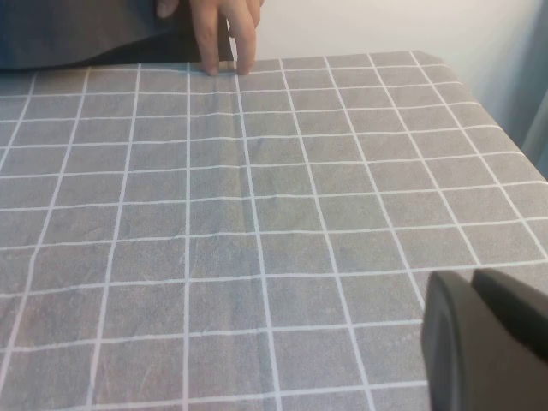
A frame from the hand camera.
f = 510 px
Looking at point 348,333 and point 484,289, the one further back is point 348,333.
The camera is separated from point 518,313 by 3.6 inches.
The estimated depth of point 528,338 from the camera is 3.2 inches.
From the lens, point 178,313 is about 12.2 inches away.
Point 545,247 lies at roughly 14.5 inches from the camera.
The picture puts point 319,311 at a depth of 12.5 inches.
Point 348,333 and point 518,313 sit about 8.7 inches from each other.
